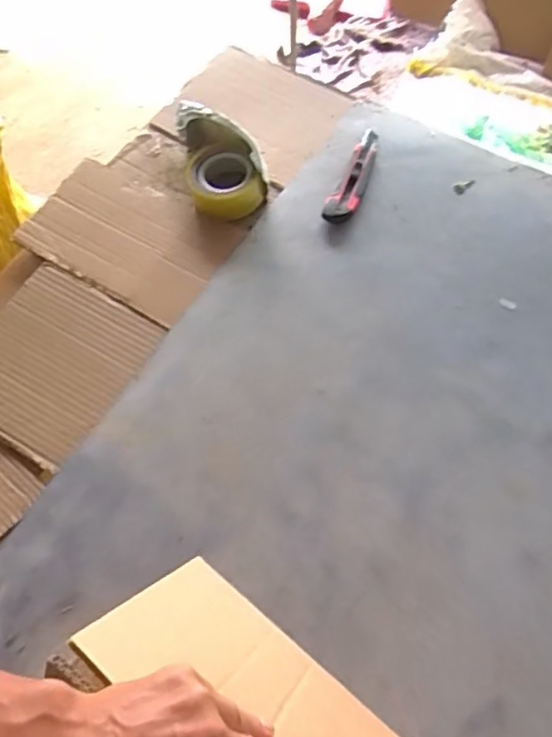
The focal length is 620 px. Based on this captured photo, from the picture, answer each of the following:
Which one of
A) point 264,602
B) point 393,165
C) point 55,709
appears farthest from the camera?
point 393,165

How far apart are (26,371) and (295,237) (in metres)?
0.355

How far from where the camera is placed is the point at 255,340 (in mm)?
705

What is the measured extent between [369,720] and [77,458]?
1.238 feet

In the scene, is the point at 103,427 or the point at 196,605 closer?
the point at 196,605

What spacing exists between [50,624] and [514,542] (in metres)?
0.448

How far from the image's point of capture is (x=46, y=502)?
64.8 centimetres

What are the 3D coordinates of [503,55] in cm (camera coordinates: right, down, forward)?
(69.7, -96.0, 182.6)

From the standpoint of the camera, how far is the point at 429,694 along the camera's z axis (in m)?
0.560

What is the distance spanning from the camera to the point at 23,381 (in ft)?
2.316

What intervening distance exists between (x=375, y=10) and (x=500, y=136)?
0.665m

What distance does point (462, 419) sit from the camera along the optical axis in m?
0.672

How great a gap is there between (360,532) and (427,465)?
0.102 metres

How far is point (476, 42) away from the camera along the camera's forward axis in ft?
5.924

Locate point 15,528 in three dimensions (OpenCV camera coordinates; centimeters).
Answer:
(-26.2, 16.1, 63.8)

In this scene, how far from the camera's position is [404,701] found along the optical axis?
1.836 ft

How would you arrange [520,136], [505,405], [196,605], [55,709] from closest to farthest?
[55,709] → [196,605] → [505,405] → [520,136]

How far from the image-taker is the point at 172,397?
688 millimetres

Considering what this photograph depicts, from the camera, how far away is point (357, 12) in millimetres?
2010

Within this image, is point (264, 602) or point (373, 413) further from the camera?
point (373, 413)

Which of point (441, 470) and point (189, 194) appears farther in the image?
point (189, 194)

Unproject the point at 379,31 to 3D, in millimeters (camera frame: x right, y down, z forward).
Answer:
(327, -1065, 1888)

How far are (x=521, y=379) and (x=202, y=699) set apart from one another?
47.8 cm
